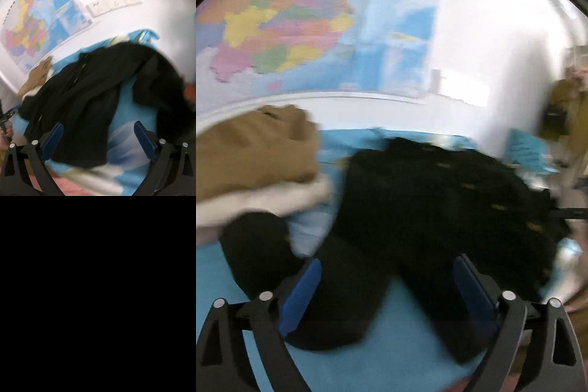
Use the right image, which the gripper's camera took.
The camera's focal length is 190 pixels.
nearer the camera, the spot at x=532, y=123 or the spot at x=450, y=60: The spot at x=450, y=60.
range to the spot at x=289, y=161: 21.1 cm.
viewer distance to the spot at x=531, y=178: 75.8 cm.
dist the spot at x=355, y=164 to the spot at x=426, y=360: 33.3 cm.
